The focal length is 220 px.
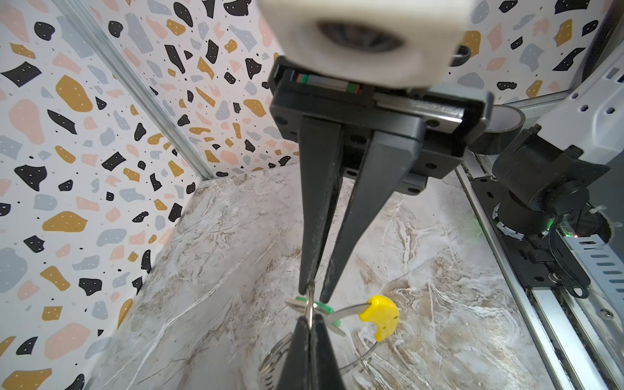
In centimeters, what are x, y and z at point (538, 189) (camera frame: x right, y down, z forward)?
(27.4, -1.9, 25.8)

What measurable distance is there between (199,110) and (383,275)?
0.623 meters

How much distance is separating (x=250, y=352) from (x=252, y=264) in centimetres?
15.3

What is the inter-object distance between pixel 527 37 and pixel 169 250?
3.016 feet

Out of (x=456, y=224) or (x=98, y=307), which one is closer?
(x=456, y=224)

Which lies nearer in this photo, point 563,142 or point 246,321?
point 563,142

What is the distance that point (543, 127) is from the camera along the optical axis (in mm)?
261

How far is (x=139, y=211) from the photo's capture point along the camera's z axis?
56.3 centimetres

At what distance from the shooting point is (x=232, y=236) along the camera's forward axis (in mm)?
530

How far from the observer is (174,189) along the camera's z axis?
0.667m

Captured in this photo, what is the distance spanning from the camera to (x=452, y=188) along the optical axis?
430mm

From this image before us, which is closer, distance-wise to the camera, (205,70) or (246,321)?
(246,321)

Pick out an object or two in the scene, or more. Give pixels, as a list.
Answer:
- green-tagged key [326, 308]
- keyring [379, 315]

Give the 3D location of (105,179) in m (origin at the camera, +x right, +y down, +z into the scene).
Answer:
(-0.464, -0.056, 0.499)

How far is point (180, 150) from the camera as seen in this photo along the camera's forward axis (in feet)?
2.274

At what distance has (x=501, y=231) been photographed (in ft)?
1.132

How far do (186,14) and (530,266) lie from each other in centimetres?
75.6

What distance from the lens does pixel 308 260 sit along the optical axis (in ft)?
0.344
